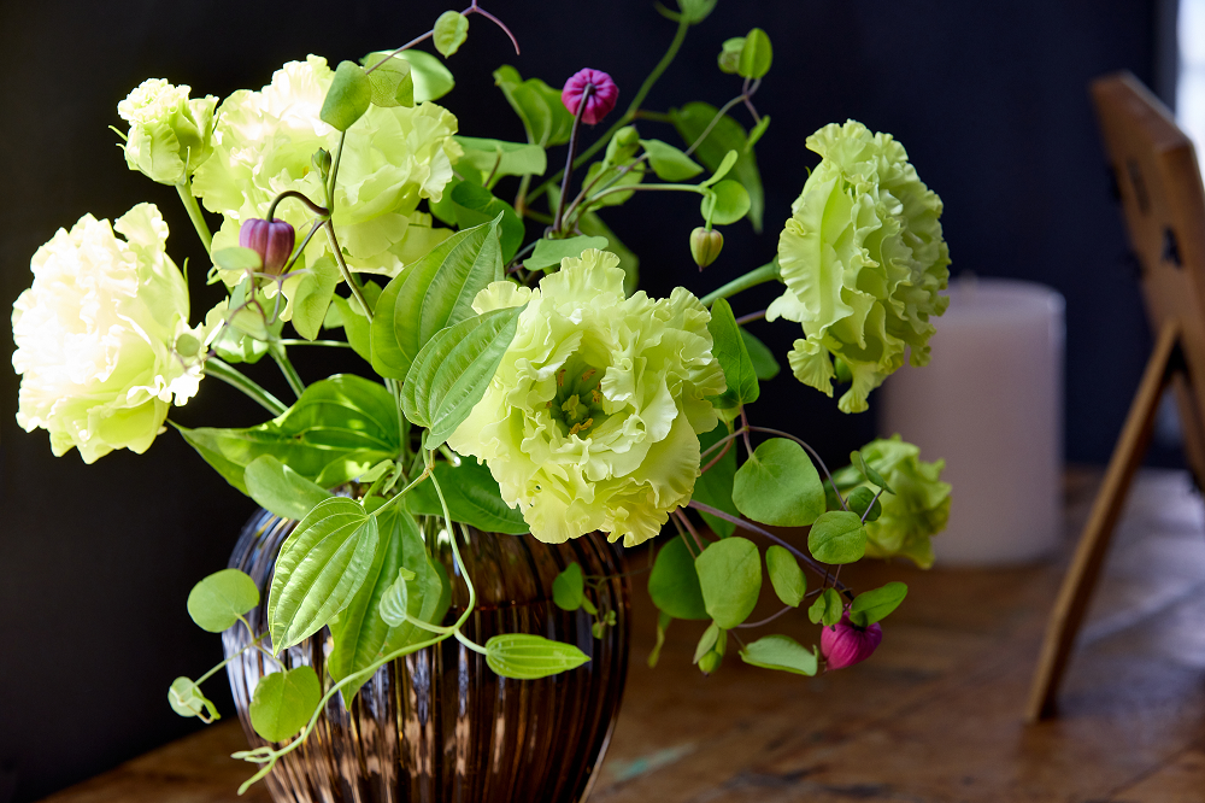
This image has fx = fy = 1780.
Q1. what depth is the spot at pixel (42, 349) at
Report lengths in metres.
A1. 0.554 metres.

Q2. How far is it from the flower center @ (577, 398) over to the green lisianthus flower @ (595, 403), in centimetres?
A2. 0.6 centimetres.

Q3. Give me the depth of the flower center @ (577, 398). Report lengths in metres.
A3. 0.533 metres.

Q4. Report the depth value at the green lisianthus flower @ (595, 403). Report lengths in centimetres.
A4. 53.2 centimetres.

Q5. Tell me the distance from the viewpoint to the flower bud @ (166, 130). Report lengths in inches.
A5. 20.9 inches.

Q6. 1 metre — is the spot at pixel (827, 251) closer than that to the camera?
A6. Yep.

